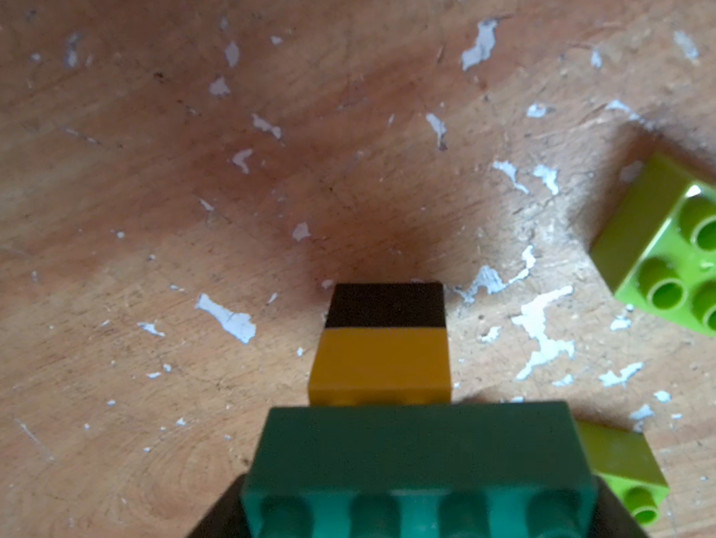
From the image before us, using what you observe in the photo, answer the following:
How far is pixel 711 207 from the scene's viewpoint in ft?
0.294

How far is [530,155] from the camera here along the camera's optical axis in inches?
4.31

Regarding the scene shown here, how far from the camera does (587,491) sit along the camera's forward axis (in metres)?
0.077

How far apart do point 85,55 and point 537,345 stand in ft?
0.460

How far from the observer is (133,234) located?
134mm

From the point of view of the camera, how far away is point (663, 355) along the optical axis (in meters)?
0.136

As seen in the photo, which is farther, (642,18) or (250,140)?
(250,140)

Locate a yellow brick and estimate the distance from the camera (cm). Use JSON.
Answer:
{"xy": [380, 370], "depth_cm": 10.6}

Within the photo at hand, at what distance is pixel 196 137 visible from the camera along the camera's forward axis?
117mm

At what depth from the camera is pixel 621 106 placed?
0.331 feet

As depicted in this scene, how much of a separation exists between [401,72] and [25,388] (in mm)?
157

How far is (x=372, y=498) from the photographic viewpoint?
0.085m

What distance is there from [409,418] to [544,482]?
2.8 centimetres

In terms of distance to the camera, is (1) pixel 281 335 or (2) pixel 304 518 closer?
(2) pixel 304 518

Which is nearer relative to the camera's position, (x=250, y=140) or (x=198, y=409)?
(x=250, y=140)

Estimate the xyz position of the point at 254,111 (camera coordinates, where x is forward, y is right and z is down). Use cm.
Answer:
(11.2, -2.4, -3.6)

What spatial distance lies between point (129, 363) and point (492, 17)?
0.474 feet

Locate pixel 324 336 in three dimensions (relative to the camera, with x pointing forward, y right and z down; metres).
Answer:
(0.117, -0.007, 0.015)
